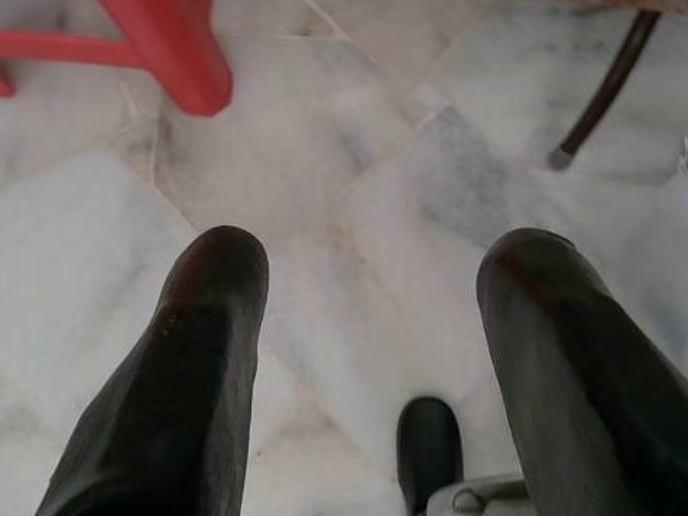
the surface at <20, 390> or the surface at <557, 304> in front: surface at <557, 304>
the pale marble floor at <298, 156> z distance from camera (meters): 0.720
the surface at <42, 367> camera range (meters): 0.690
